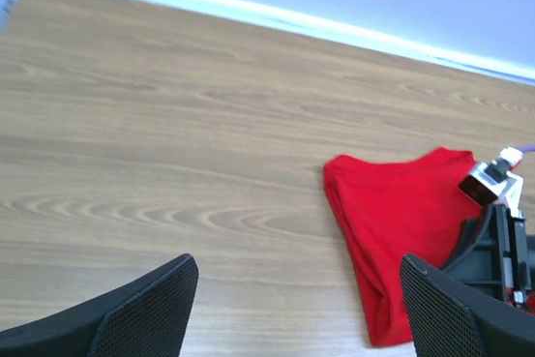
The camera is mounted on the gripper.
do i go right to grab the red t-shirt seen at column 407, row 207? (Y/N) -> Y
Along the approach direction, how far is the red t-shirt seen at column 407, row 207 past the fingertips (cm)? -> 21.1 cm
